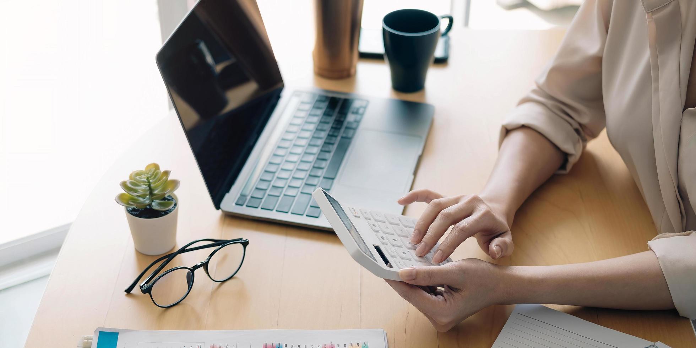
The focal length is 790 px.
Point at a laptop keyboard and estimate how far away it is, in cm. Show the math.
Pixel: (307, 155)
Opposite edges: (268, 209), (346, 99)
Apparent size = sqrt((346 - 268)^2 + (209 - 99)^2) = 135 px
Real size ≈ 18.1 cm
Distance = focal length * real size / apparent size = 790 * 18.1 / 135 = 105.9 cm
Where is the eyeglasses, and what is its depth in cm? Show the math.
Pixel: (184, 276)
Opposite edges: (128, 292), (248, 243)
Apparent size = sqrt((248 - 128)^2 + (292 - 243)^2) = 130 px
Real size ≈ 14.5 cm
Distance = focal length * real size / apparent size = 790 * 14.5 / 130 = 88.1 cm
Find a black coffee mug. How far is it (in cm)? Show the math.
Pixel: (411, 46)
Opposite edges: (403, 91), (417, 10)
Apparent size = sqrt((417 - 403)^2 + (91 - 10)^2) = 82 px
Real size ≈ 12.4 cm
Distance = focal length * real size / apparent size = 790 * 12.4 / 82 = 119.5 cm
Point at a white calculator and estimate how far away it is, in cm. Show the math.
Pixel: (374, 237)
Opposite edges: (312, 195), (442, 264)
Apparent size = sqrt((442 - 312)^2 + (264 - 195)^2) = 147 px
Real size ≈ 15.3 cm
Distance = focal length * real size / apparent size = 790 * 15.3 / 147 = 82.2 cm
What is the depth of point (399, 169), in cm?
103.7
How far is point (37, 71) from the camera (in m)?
1.485
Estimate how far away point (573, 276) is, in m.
0.843
